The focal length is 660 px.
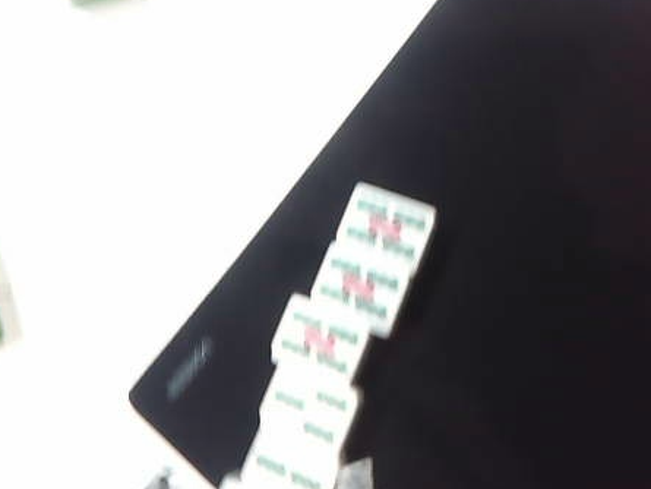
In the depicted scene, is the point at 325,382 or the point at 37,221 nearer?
the point at 325,382

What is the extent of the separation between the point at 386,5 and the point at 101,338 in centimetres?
25.3

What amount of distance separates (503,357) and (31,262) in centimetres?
28.4

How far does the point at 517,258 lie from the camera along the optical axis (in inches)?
13.28

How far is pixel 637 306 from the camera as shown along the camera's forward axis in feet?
1.053

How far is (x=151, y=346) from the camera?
0.381 meters

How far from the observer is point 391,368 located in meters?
0.345

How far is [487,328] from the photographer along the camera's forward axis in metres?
0.336

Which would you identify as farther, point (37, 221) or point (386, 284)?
point (37, 221)

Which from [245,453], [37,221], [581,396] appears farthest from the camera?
[37,221]

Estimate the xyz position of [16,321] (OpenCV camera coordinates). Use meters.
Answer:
(-0.188, 0.047, 0.405)

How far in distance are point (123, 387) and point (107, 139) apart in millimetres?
150

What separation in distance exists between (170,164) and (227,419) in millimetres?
152

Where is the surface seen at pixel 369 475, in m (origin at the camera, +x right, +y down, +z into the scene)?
(0.022, 0.117, 0.340)

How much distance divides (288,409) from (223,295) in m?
0.078

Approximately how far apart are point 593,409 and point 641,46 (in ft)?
0.598

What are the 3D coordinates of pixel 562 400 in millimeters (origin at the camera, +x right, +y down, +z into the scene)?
(114, 75, 323)

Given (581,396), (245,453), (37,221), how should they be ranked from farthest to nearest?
1. (37,221)
2. (245,453)
3. (581,396)

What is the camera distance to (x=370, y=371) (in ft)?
1.138

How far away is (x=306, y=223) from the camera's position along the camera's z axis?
0.367 meters

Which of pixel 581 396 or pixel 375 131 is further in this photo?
pixel 375 131

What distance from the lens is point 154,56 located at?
16.07 inches

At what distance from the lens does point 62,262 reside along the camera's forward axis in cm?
40.3
